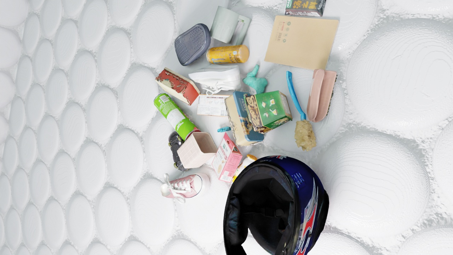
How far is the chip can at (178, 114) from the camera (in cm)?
122.7
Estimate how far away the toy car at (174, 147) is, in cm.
122.8
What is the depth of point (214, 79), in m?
1.076
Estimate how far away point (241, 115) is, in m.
1.002
